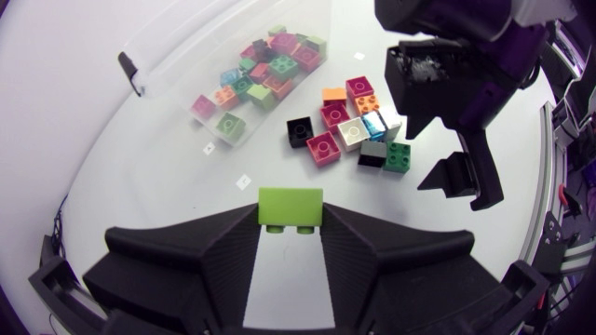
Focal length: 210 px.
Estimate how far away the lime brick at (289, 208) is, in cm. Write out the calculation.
Real size ~ 1.9 cm
Edge pixels: (289, 225), (290, 188)
Size in pixels = sqrt((290 - 289)**2 + (225 - 188)**2) = 37 px
Depth = focal length * real size / size in pixels = 210 * 1.9 / 37 = 10.8 cm
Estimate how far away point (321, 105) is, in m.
0.300
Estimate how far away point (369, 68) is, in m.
0.314
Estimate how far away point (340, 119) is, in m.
0.266
